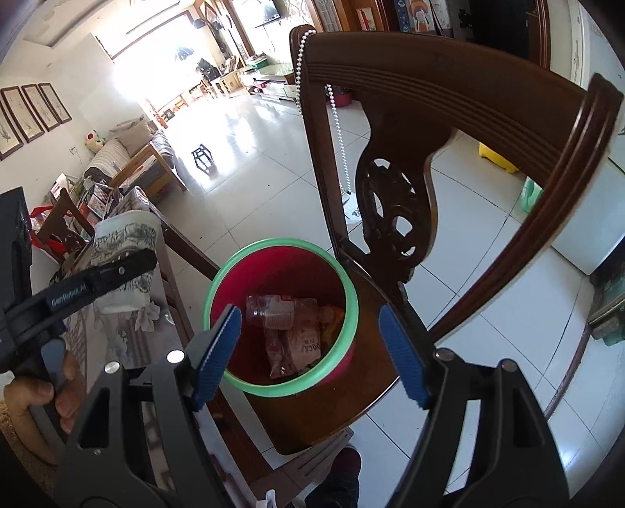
- Which is the far one, pixel column 150, row 208 or pixel column 479, row 100?
- Pixel column 150, row 208.
- what is distance between pixel column 248, row 235 and pixel column 479, row 100
- 138.0 cm.
- Is it more than 4 cm from the camera to pixel column 233, row 331? Write 1 for yes and 0 for no.
- 1
- Less than 200 cm between the lens and pixel column 248, row 235? Write 1 for yes and 0 for no.
- 1
- Estimate how far pixel column 329, row 415 lies from pixel column 477, row 296 in the physical scene.
- 39.9 cm.
- Pixel column 388, row 379 — depth?
- 41.8 cm.
